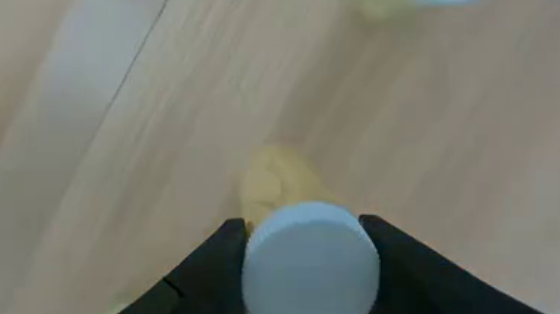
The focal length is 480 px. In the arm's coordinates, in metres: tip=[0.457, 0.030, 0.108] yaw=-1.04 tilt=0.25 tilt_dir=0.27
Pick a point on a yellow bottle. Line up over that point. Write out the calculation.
Yellow bottle: pixel (311, 273)
Going straight down, the gripper lands at: (299, 240)
Error right in the image ≈ -0.001 m
Error up in the image ≈ 0.001 m
Image right, in the arm's axes = (cos(yaw), sin(yaw)) = (cos(-1.04), sin(-1.04)) = (0.506, -0.862)
Image up, in the arm's axes = (-sin(yaw), cos(yaw)) = (0.862, 0.506)
Move = error right × image right + error up × image up = -0.001 × (0.506, -0.862) + 0.001 × (0.862, 0.506) = (0.000, 0.001) m
New position = tip + move = (0.457, 0.030) + (0.000, 0.001) = (0.457, 0.031) m
Length of the move = √(0.000² + 0.001²) = 0.001 m
Lined up before moving (within 0.02 m)? 0.001 < 0.02, so yes
